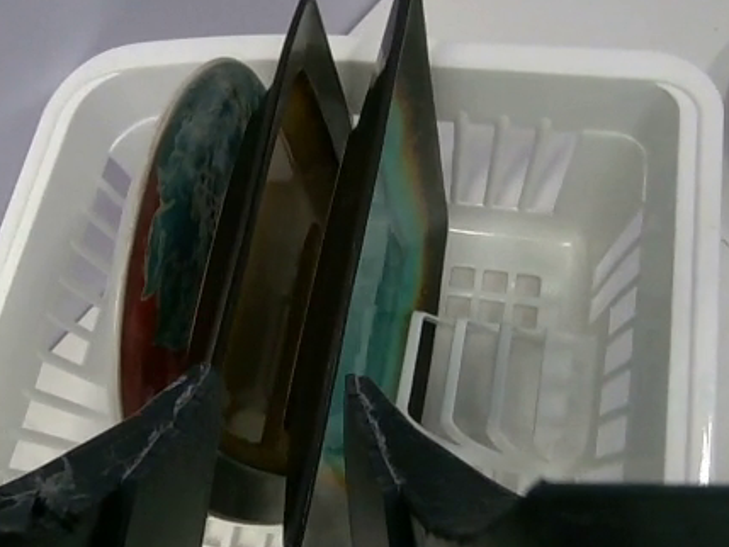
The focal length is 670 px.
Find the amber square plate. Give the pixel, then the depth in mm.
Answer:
[279, 225], 256 mm

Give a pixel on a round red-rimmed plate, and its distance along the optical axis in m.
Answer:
[175,240], 0.239 m

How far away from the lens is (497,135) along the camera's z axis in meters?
0.334

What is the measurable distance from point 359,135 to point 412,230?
119mm

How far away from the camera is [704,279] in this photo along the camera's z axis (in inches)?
10.65

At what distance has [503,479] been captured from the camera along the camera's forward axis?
1.223ft

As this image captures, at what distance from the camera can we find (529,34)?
0.496 m

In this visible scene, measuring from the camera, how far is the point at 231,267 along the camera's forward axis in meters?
0.215

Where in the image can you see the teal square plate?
(386,225)

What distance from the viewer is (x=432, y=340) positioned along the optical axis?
0.389 metres

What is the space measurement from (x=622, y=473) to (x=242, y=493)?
0.166 metres

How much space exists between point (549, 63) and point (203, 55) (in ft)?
0.535

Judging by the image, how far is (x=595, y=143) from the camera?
33.3 centimetres

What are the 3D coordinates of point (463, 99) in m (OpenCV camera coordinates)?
(0.045, -0.080, 0.319)

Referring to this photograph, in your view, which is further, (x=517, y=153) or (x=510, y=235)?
(x=510, y=235)

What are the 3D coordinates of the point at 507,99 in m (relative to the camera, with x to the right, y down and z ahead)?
(0.064, -0.079, 0.316)

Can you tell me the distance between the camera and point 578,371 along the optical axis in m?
0.352

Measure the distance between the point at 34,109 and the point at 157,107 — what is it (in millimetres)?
61

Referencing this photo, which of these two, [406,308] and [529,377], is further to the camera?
[529,377]

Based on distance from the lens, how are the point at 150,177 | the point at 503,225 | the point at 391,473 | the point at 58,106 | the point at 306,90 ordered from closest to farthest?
1. the point at 391,473
2. the point at 150,177
3. the point at 306,90
4. the point at 58,106
5. the point at 503,225
